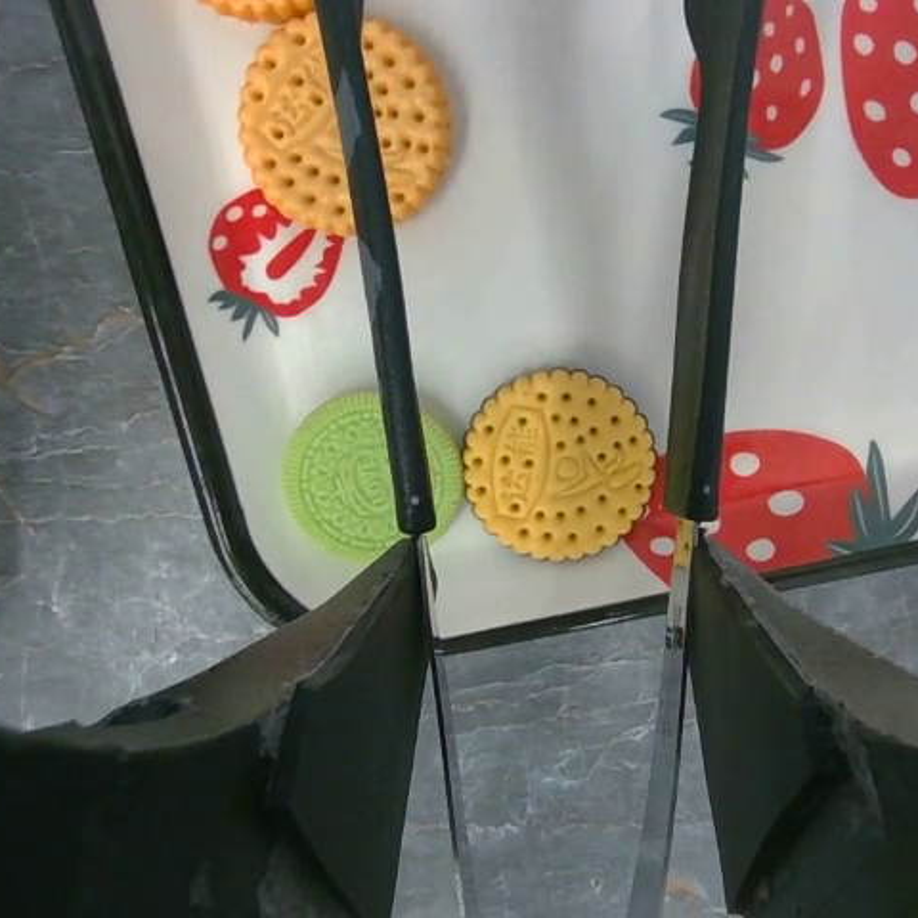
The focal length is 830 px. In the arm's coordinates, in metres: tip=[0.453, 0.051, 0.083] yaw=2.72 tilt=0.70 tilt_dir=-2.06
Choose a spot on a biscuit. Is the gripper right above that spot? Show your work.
Biscuit: at (557, 440)
Going straight down, the gripper lands at: (547, 481)
Gap right in the image ≈ 0.003 m
Gap up in the image ≈ 0.010 m
Image right, in the arm's axes = (cos(yaw), sin(yaw)) = (cos(2.72), sin(2.72)) = (-0.912, 0.409)
Image up, in the arm's axes = (-sin(yaw), cos(yaw)) = (-0.409, -0.912)
Move = gap right × image right + gap up × image up = 0.003 × (-0.912, 0.409) + 0.010 × (-0.409, -0.912) = (-0.007, -0.008) m
New position = tip + move = (0.453, 0.051) + (-0.007, -0.008) = (0.446, 0.043) m
Distance to move = √((-0.007)² + (-0.008)²) = 0.011 m
Lined up (within 0.02 m)? 0.011 < 0.02, so yes
